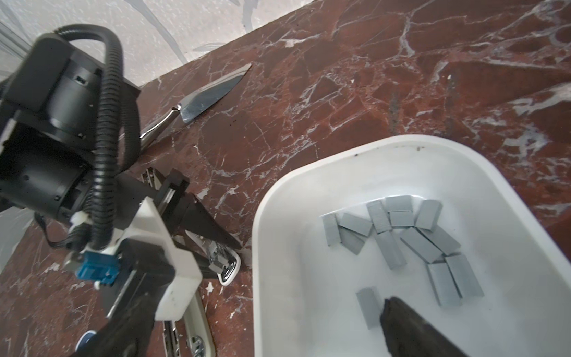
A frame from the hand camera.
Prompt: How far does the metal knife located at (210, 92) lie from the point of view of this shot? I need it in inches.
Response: 16.6in

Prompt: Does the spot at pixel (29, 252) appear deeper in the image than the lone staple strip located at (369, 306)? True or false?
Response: True

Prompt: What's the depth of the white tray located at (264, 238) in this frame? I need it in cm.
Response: 19.0cm

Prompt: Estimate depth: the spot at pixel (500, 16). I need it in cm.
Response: 27.6cm

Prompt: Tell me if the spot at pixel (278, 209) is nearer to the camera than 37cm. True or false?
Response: True

